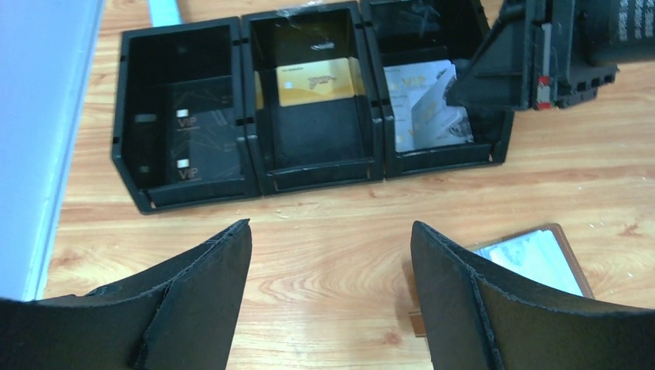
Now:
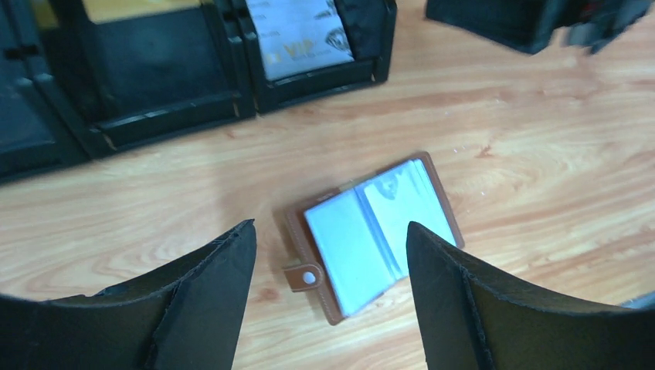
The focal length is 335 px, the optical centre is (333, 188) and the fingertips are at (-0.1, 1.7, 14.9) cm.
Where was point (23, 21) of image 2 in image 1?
[249, 103]
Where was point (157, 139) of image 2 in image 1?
[305, 187]
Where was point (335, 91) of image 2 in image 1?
[456, 166]
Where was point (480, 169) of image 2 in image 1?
[625, 248]
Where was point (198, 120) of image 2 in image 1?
[338, 177]
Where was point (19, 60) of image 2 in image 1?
[242, 126]
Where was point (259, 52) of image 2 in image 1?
[394, 130]
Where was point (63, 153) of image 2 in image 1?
[247, 188]
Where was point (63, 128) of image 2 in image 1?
[253, 171]
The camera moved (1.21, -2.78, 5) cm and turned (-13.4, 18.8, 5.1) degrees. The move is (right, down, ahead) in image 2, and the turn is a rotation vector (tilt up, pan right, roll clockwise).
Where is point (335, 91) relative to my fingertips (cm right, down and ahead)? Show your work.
Match in image 1: (456, 166)
Lens distortion: small
Corrected for the turn = (456, 166) rotated by (13.4, -18.8, -5.1) degrees = (338, 82)
Disparity in y = 82 - 91 = -9 px, too small to triangulate
Estimated depth ≈ 28.3 cm
Right of the camera = (x - centre x) * depth / focal length = (335 - 333) * 28.3 / 335 = 0.2 cm
Down from the camera = (y - centre y) * depth / focal length = (91 - 188) * 28.3 / 335 = -8.2 cm
From the fingertips = (right, down, depth) - fingertips = (0.2, -8.2, 28.3) - (-0.1, 1.7, 14.9) = (0.3, -9.9, 13.4) cm
Between the fingers? no
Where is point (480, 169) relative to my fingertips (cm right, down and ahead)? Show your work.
Match in image 1: (625, 248)
Lens distortion: small
Corrected for the turn = (625, 248) rotated by (13.4, -18.8, -5.1) degrees = (469, 148)
Disparity in y = 148 - 169 = -21 px
Pixels from centre = 148 - 188 = -40 px
Depth = (focal length * move down - pixels from centre * move ahead) / disparity = (335 * (-2.78) - (-40) * 5) / (-21) = (-931.3 - (-200)) / (-21) = -731.3 / (-21) = 34.8 cm
Right of the camera = (x - centre x) * depth / focal length = (480 - 333) * 34.8 / 335 = 15.3 cm
Down from the camera = (y - centre y) * depth / focal length = (169 - 188) * 34.8 / 335 = -2.0 cm
From the fingertips = (right, down, depth) - fingertips = (15.3, -2.0, 34.8) - (-0.1, 1.7, 14.9) = (15.4, -3.7, 19.9) cm
Between the fingers? no
